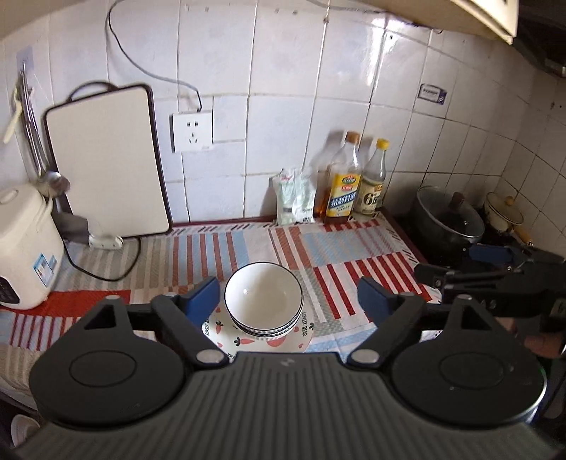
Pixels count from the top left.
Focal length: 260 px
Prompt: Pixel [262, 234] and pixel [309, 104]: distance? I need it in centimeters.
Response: 34.3

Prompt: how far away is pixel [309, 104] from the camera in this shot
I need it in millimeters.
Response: 569

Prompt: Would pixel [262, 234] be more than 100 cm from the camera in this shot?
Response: No.

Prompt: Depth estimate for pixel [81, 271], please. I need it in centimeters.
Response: 49.1

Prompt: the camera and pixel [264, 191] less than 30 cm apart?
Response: No.

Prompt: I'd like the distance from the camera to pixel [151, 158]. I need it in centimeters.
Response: 51.2

